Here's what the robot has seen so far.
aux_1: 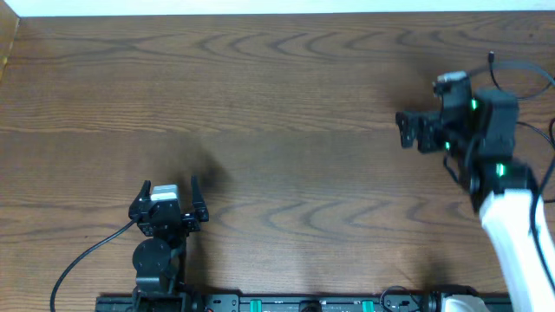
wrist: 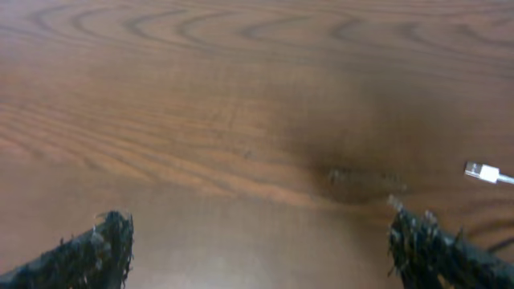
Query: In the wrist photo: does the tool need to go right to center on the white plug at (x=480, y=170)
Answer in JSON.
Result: {"value": true}
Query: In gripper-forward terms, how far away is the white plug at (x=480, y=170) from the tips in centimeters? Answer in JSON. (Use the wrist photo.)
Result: {"value_cm": 16.8}
